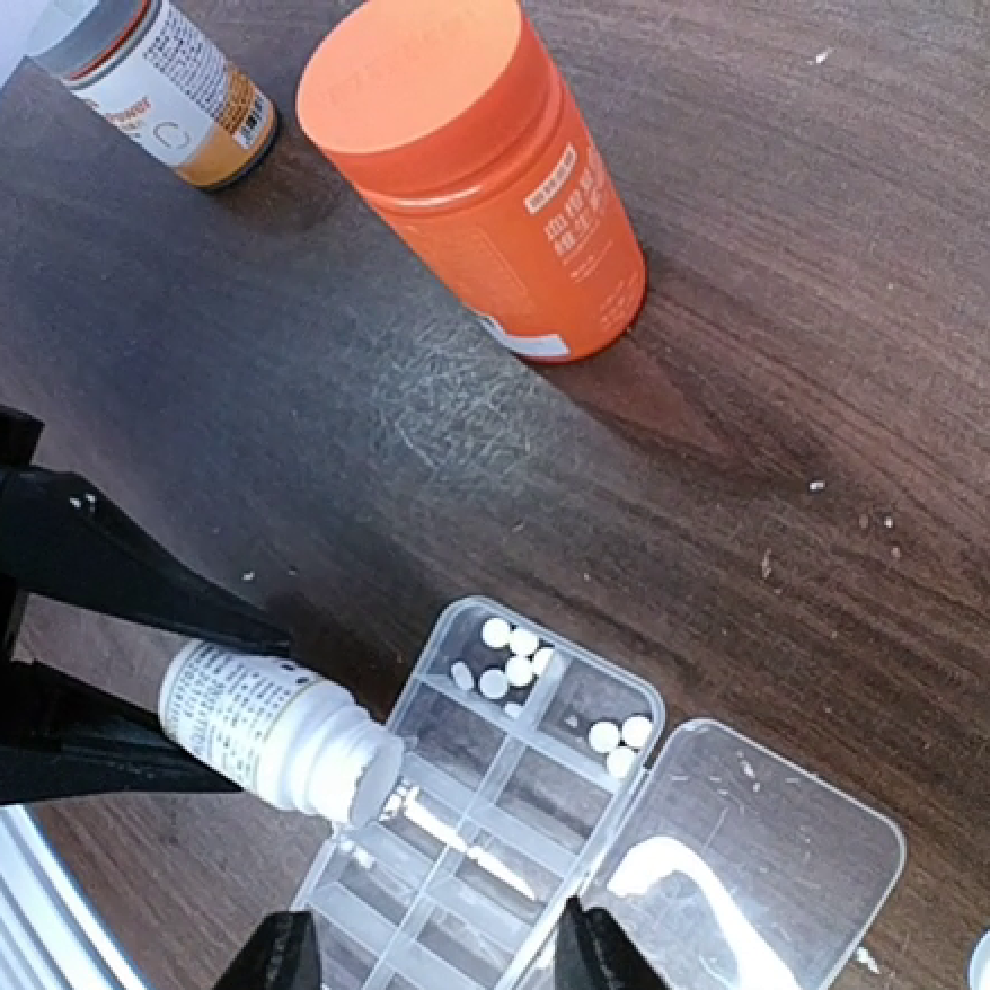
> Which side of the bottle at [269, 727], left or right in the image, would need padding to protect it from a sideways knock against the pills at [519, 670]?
right
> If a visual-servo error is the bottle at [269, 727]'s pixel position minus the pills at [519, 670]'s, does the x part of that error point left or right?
left
